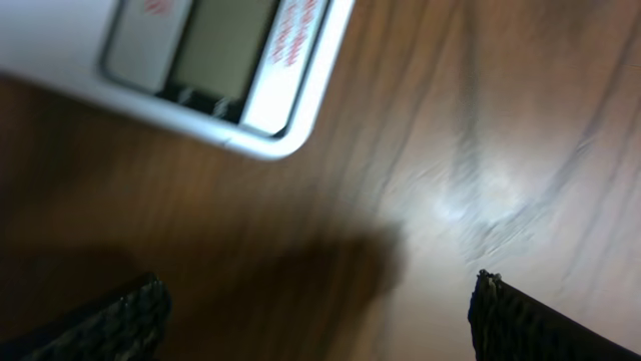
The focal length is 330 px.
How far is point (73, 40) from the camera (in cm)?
8.8
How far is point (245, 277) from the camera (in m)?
0.119
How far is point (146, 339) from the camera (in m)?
0.088
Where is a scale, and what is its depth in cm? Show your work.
Location: (207, 66)
Endpoints: (28, 79), (328, 79)
Size in pixels = 328 - 28 = 300 px
Actual size ≈ 8.5 cm
Depth = focal length · actual size / size in pixels = 330 · 8.5 / 300 = 9.3 cm
